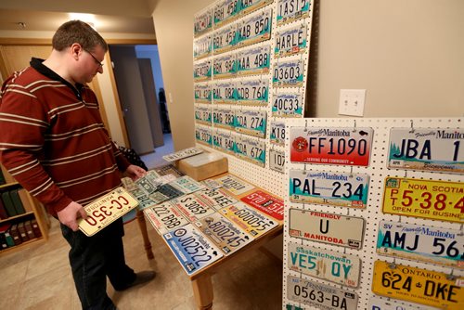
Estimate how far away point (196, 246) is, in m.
0.99
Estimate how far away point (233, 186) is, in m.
1.54
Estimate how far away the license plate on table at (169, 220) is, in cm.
122.7
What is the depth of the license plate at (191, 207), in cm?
130.9
